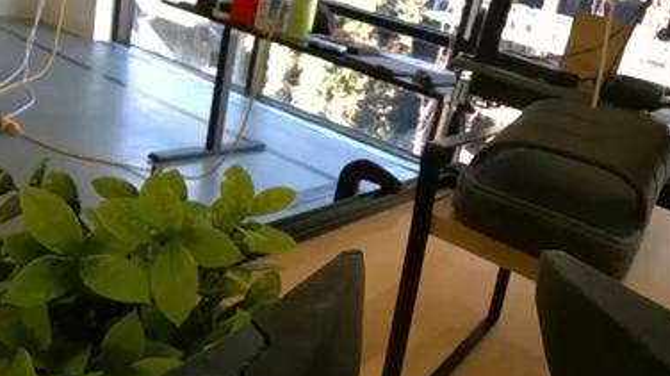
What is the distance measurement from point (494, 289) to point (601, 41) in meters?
1.026

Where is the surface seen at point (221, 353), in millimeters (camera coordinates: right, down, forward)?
(-13, 19, 69)

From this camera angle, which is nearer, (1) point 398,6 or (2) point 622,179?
(2) point 622,179

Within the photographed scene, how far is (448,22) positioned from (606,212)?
3.214 meters

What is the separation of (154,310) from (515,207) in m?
0.167

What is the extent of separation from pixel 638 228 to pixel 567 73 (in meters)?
1.180

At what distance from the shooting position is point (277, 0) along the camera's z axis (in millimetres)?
2874

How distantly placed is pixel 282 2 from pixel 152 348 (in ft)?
9.341

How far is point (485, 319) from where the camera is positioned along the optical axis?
472 millimetres

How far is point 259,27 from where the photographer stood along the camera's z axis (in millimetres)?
2854

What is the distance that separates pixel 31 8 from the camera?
15.633 ft

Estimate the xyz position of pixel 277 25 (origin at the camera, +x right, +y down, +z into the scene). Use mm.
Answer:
(-280, -808, 2908)

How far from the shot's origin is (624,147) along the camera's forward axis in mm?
298

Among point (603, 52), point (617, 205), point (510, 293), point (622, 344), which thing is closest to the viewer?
point (622, 344)

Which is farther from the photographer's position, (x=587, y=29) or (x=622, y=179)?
(x=587, y=29)

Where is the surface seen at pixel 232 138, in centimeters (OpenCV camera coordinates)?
(-62.9, -31.4, 370.5)

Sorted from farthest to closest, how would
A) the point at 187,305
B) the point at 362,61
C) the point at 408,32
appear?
the point at 408,32, the point at 362,61, the point at 187,305

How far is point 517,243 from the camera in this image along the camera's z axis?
285 millimetres

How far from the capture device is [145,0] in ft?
15.280

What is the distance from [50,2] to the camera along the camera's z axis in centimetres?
476.5

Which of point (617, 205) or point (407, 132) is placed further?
point (407, 132)

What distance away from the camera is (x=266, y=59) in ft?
12.905

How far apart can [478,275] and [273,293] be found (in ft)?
1.066
